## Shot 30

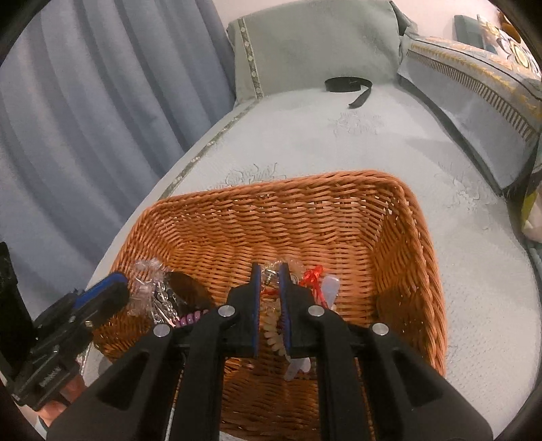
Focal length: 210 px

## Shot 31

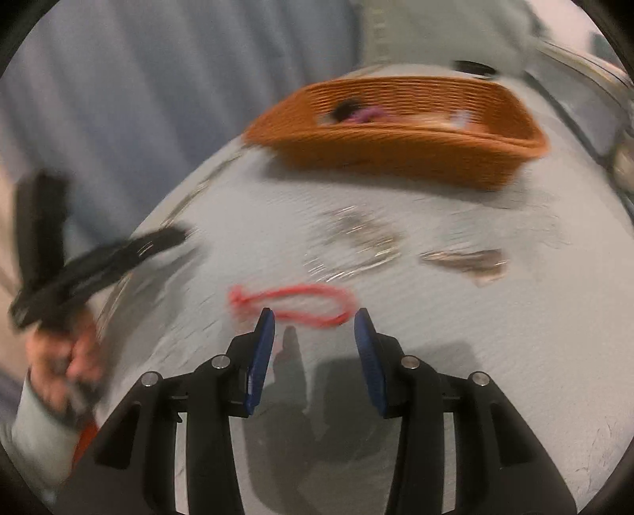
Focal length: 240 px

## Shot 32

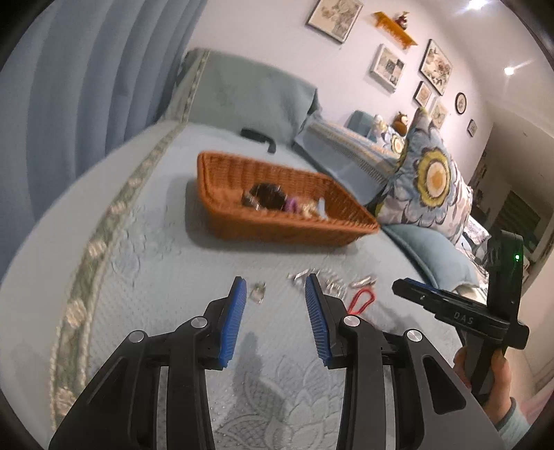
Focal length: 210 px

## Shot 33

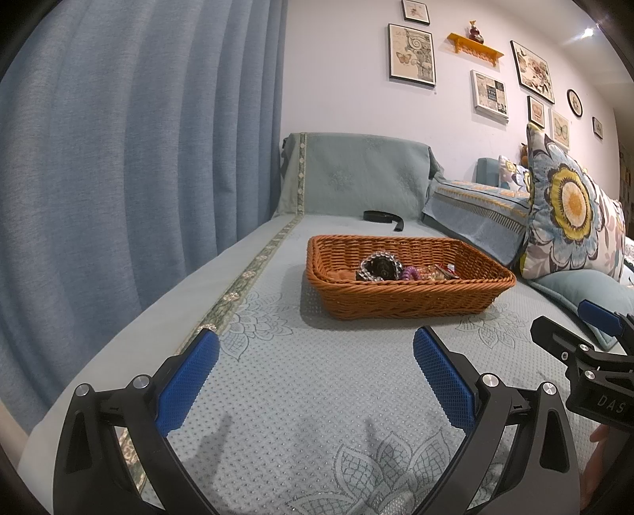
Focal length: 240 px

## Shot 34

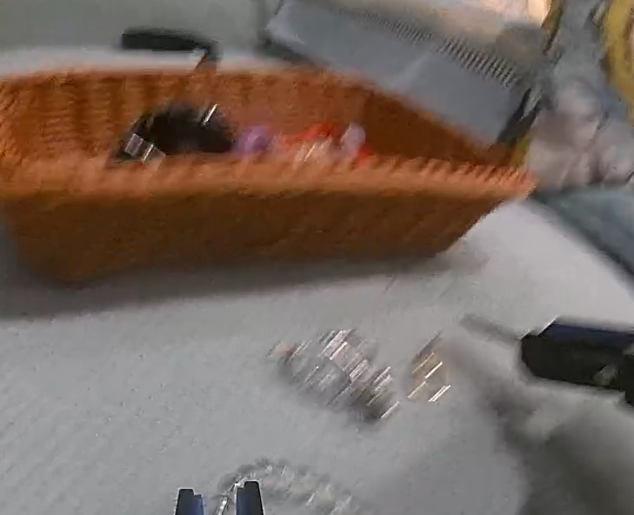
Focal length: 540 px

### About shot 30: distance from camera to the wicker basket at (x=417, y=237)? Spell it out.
Four inches.

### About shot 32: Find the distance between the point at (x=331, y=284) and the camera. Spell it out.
Eleven inches.

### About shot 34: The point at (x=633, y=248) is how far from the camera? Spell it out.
Eighteen inches.

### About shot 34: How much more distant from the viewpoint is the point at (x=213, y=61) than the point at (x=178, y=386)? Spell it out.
Twenty-seven inches.

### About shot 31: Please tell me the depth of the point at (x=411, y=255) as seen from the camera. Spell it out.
Six inches.

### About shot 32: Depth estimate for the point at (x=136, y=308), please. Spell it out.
Six inches.

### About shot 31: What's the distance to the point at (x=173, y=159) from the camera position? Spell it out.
Eighteen inches.

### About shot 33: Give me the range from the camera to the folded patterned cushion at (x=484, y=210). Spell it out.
Twenty-six inches.

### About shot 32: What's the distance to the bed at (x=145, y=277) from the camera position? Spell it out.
Seven inches.

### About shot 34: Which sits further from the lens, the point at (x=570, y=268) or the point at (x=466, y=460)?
The point at (x=570, y=268).

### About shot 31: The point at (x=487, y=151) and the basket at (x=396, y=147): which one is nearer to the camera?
The point at (x=487, y=151).

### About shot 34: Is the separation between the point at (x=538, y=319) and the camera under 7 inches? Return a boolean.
False

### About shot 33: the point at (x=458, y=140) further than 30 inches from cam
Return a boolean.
True

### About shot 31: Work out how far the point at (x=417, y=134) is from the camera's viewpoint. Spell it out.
Five inches.

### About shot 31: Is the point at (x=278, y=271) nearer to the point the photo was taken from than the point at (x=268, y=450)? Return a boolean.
False

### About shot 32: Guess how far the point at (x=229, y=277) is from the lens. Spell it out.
Nine inches.

